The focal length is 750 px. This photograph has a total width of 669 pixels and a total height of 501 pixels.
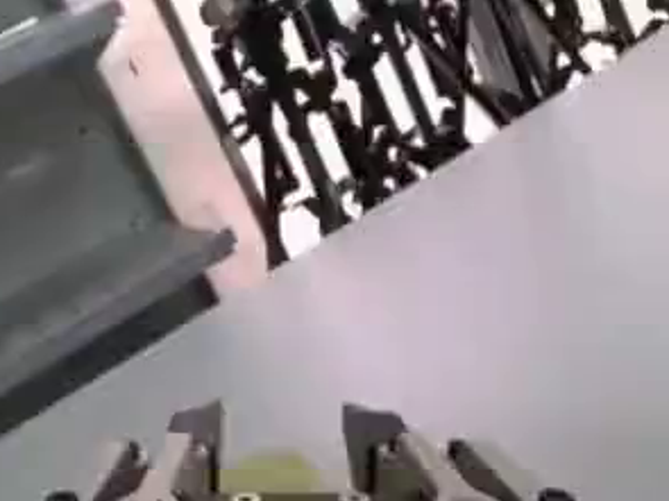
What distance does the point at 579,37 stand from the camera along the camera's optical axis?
1538 mm

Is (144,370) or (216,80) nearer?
(144,370)

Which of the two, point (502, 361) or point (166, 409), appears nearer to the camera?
point (502, 361)

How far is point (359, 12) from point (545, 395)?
1225 millimetres

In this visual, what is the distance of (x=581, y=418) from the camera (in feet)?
0.944

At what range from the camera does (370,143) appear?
1359 mm

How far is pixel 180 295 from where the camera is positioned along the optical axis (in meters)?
1.383

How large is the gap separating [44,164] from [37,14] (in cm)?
27.7

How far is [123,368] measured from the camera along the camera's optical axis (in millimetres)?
537

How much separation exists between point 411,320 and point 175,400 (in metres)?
0.150

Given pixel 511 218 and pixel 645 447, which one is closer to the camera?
pixel 645 447

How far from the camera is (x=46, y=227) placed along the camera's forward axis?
1295 mm

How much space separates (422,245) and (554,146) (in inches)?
6.40

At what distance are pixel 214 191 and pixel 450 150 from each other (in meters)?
0.457

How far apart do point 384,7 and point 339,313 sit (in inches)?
41.89

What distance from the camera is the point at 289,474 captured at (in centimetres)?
32.4

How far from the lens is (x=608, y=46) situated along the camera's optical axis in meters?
1.514

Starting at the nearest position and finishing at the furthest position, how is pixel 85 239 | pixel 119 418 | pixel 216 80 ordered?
pixel 119 418 < pixel 85 239 < pixel 216 80

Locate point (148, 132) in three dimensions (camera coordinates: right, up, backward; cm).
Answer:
(-35.6, 22.4, -139.0)

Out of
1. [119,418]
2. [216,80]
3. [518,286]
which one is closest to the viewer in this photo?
[518,286]

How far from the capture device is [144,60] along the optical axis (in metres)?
1.397

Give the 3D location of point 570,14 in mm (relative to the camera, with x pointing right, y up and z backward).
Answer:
(448, 456, -1506)

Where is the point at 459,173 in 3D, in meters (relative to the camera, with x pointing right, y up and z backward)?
(0.101, 0.065, -0.645)
